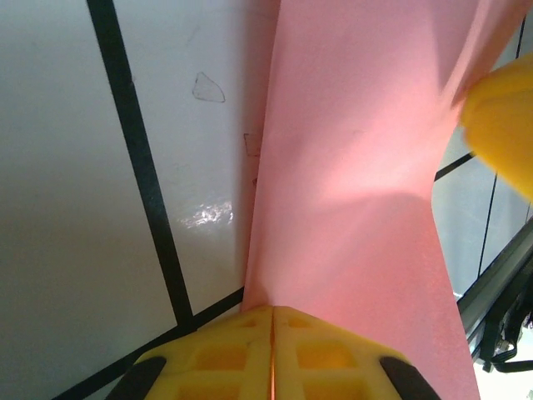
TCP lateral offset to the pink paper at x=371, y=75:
right 2.8 cm
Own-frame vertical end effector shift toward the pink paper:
up
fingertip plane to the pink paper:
2.9 cm
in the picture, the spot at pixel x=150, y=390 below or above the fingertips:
below
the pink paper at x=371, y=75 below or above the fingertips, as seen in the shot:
above
